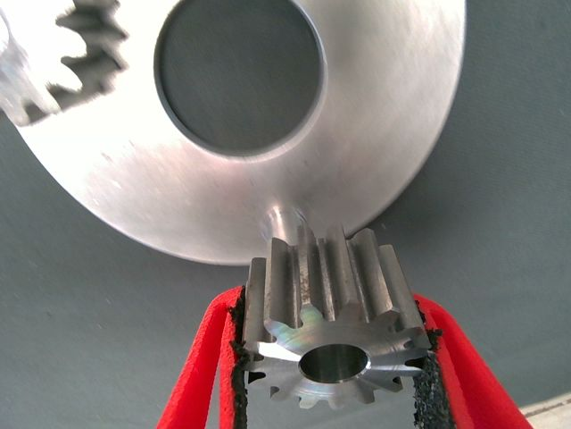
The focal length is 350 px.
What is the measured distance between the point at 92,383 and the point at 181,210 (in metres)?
0.113

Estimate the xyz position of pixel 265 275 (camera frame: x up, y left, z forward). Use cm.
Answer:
(-1.4, 0.6, 8.4)

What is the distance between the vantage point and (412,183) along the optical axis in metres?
0.134

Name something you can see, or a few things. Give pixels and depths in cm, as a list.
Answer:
- planetary gear [332,334]: 7.2 cm
- carrier pin [282,222]: 12.5 cm

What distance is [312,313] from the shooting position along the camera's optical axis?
0.069 metres

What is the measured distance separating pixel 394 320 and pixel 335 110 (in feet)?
0.230

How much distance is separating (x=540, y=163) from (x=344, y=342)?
120mm

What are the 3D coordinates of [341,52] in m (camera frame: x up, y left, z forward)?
(0.050, -0.015, 0.104)

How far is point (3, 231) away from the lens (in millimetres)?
124

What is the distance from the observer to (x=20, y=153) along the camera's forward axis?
4.31 inches

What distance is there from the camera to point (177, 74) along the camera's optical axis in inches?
4.17

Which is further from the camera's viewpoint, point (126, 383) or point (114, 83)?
point (126, 383)

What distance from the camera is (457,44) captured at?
10.7 cm

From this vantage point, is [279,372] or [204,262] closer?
[279,372]

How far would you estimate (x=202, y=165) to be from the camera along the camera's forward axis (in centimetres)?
11.6

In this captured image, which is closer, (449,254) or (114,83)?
(114,83)

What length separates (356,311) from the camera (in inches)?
2.71

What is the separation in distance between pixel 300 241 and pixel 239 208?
49mm
